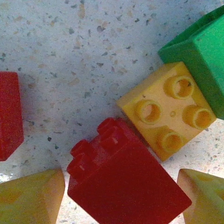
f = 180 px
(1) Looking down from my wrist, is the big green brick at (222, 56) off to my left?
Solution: No.
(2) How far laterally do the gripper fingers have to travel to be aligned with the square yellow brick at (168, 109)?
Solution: 2.0 centimetres to the right.
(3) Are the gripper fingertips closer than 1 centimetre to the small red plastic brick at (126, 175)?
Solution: No.
